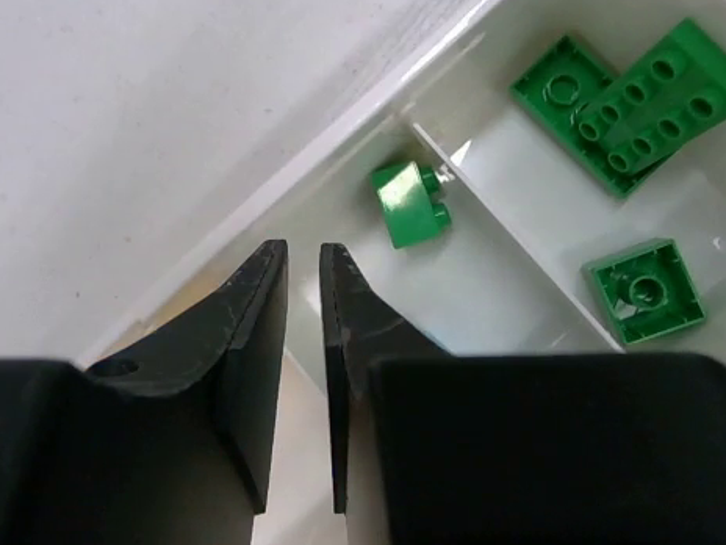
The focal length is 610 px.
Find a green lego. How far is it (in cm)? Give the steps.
Pixel: (642, 285)
Endpoints: (628, 249), (660, 334)
Span in the image = sqrt((660 - 628)^2 + (334 - 249)^2) = 91 px
True span ≈ 3.5 cm
Depth = focal length * true span / span in the image = 610 * 3.5 / 91 = 23.5 cm
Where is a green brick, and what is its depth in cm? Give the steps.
Pixel: (684, 86)
Endpoints: (633, 66), (695, 136)
Span in the image = sqrt((695 - 633)^2 + (136 - 66)^2) = 94 px
True span ≈ 3.1 cm
Depth = focal length * true span / span in the image = 610 * 3.1 / 94 = 20.1 cm
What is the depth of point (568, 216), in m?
0.259
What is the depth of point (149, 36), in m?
0.312
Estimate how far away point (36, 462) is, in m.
0.032
